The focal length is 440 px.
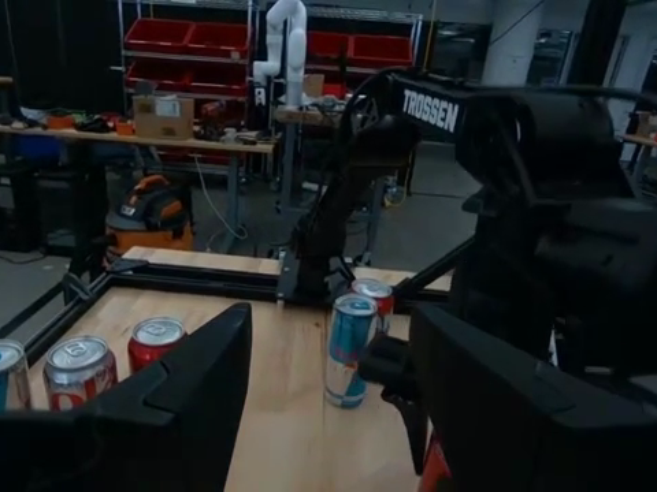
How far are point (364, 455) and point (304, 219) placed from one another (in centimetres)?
37.1

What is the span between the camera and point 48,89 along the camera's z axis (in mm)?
3488

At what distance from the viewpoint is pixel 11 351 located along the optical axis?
37.6 cm

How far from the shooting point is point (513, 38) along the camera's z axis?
426.7 cm

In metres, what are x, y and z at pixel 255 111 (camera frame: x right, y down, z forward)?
(-0.482, -0.880, 2.873)

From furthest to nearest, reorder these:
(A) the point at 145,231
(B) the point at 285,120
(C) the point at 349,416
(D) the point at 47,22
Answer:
(D) the point at 47,22
(B) the point at 285,120
(A) the point at 145,231
(C) the point at 349,416

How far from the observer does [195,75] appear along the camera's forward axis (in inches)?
139.57

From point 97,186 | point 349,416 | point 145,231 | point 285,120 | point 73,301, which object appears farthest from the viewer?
point 97,186

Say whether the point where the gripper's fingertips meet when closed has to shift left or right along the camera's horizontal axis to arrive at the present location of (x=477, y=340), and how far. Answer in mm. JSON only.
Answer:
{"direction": "right", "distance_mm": 26}

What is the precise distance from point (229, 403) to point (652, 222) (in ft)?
0.697

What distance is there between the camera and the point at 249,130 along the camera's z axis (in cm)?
296.3

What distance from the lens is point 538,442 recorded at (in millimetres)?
63

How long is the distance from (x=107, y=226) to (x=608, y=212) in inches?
89.54

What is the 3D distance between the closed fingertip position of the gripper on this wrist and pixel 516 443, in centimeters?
5.1

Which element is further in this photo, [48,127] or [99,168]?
[99,168]

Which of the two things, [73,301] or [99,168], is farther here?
[99,168]

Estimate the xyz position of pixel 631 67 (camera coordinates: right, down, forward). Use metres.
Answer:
(3.186, -1.885, 4.913)

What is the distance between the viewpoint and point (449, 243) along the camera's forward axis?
10.672 ft

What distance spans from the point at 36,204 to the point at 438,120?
117.43 inches

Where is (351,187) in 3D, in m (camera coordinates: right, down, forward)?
(0.027, -0.073, 0.565)

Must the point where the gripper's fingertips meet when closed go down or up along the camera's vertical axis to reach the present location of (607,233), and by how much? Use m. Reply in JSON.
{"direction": "up", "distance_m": 0.026}

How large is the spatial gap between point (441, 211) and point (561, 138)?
3850 millimetres

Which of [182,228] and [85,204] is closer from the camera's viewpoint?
[182,228]

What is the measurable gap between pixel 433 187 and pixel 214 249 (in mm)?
2627

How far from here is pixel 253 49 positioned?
137.63 inches

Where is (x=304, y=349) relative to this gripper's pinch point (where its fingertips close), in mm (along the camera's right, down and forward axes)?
(-38, 134, 551)

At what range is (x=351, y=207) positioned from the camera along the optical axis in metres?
0.621
